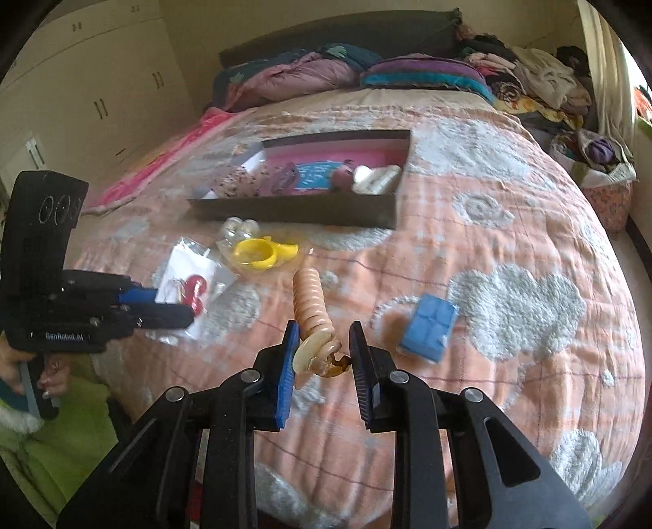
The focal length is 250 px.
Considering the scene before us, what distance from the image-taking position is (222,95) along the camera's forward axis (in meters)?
1.158

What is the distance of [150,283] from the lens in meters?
0.274

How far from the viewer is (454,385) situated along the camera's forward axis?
139mm

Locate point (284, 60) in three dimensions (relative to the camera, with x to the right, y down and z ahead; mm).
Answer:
(-227, -1190, 1065)

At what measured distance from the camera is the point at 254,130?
66.4cm

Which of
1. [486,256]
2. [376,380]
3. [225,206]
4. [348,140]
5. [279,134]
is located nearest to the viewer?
[376,380]

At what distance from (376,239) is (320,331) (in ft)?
0.469

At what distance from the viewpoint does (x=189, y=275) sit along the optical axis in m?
0.173

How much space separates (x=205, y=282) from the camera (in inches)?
6.88

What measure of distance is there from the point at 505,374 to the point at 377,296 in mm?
122

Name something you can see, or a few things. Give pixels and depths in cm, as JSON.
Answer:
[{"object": "tray", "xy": [294, 208], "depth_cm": 26.9}]

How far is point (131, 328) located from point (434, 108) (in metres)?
0.763

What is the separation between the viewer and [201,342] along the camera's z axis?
20.6 centimetres

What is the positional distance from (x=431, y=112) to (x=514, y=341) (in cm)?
63.2

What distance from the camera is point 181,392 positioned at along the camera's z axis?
0.066m

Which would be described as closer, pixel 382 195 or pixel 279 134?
pixel 382 195

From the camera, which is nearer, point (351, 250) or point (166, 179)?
point (351, 250)

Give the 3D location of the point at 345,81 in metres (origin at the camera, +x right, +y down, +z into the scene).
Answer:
(0.117, -1.000, 1.071)
